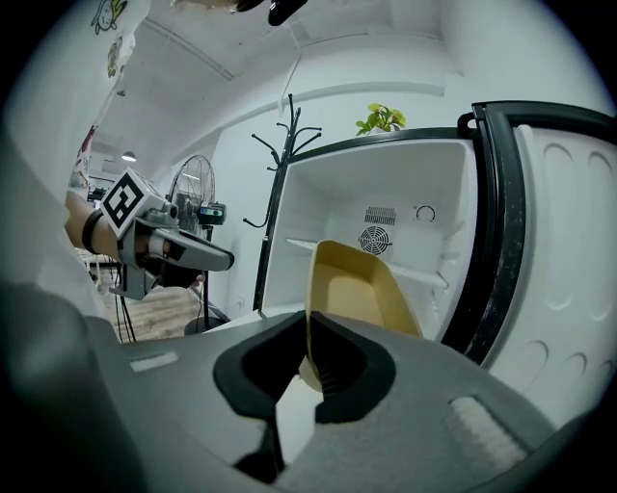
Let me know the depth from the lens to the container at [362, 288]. 7.1in
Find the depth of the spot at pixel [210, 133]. 61.1in
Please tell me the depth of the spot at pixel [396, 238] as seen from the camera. 13.8in
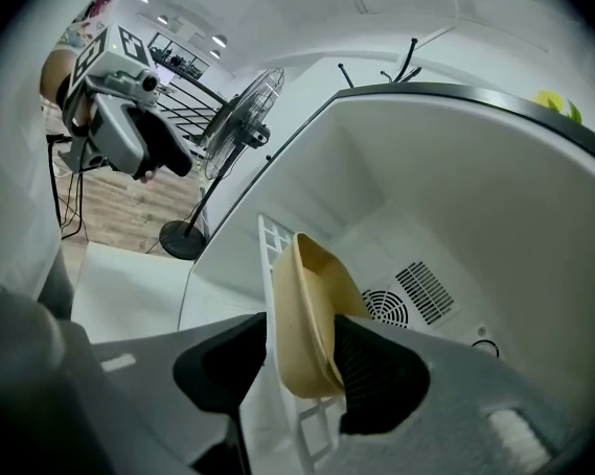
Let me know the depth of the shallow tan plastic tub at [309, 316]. 3.9in
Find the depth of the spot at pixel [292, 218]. 10.6in
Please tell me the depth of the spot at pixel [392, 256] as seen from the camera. 9.3in
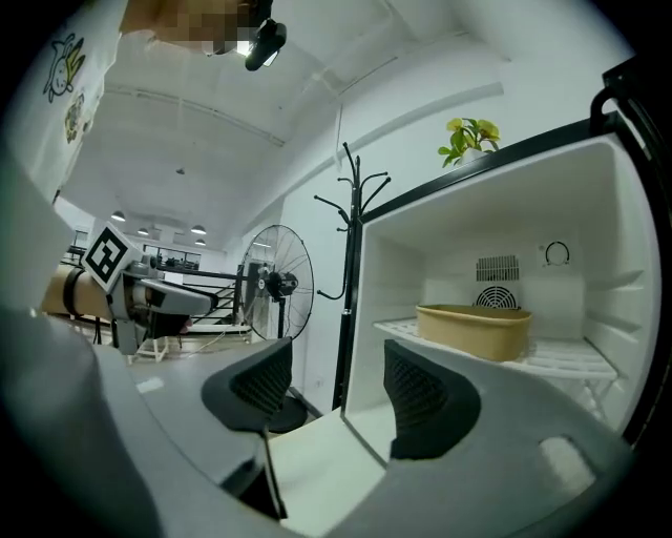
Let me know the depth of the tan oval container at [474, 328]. 5.5in
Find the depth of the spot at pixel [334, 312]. 39.2in
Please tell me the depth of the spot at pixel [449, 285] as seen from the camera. 12.7in
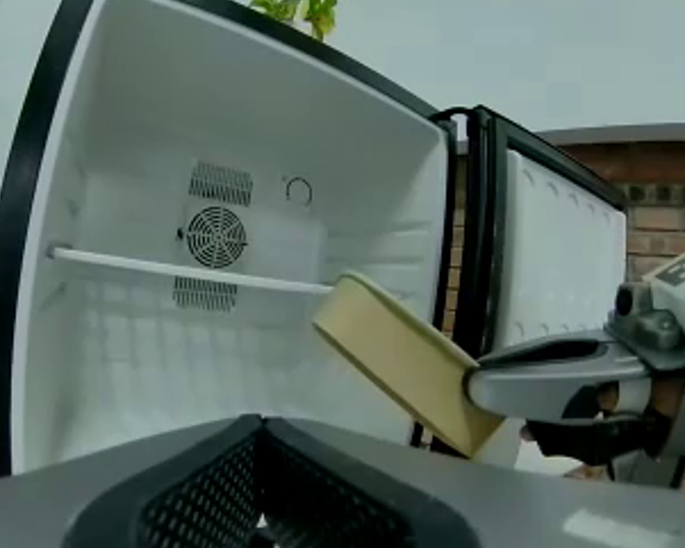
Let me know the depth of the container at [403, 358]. 8.9in
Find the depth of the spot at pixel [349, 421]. 18.2in
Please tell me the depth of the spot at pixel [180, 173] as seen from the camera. 15.5in
